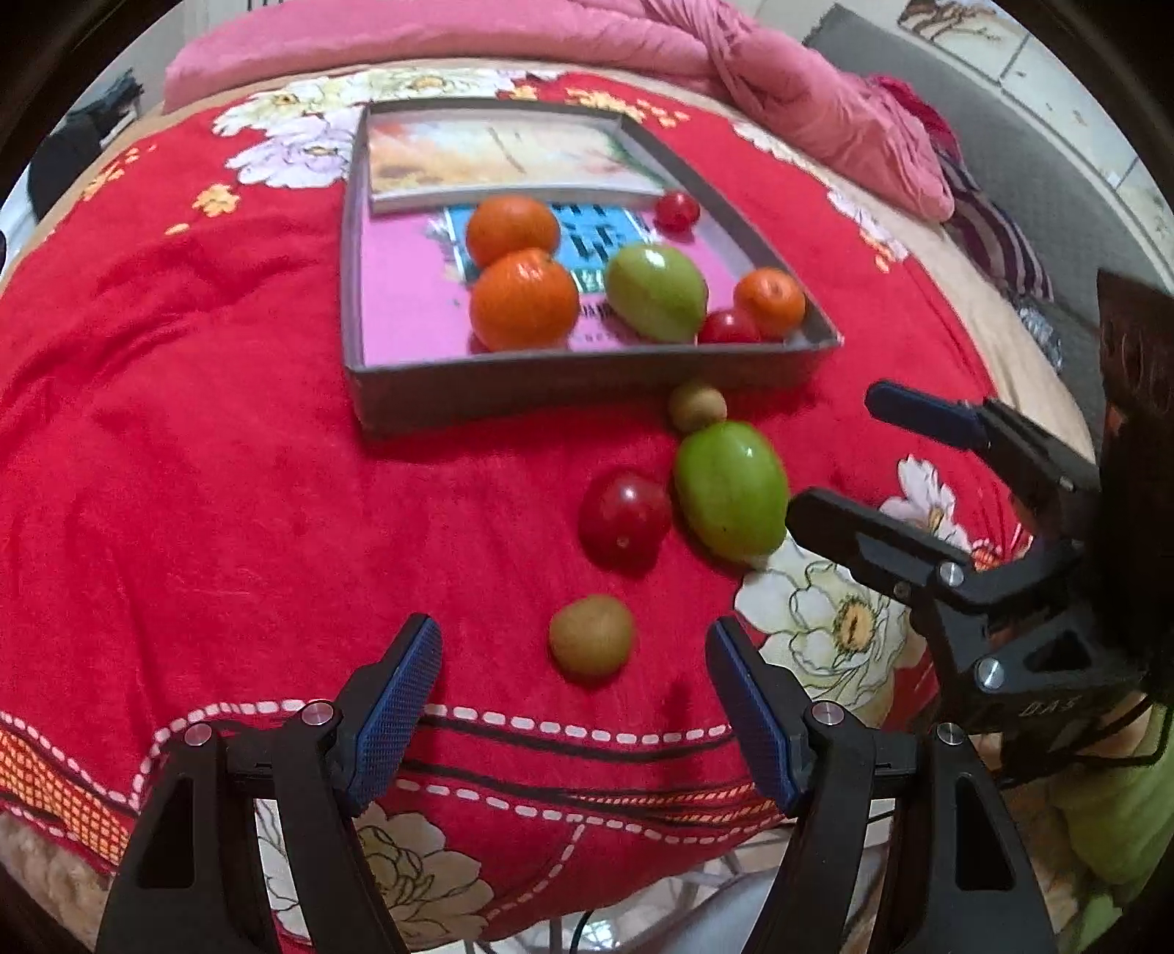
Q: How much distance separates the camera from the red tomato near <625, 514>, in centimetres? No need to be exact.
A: About 15 centimetres.
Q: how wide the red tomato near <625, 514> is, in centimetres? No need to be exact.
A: About 3 centimetres.
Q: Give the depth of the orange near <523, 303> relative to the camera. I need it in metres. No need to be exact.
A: About 0.14 metres.
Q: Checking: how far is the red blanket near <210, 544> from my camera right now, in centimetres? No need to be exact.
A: About 11 centimetres.
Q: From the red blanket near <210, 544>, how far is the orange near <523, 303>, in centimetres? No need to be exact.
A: About 14 centimetres.
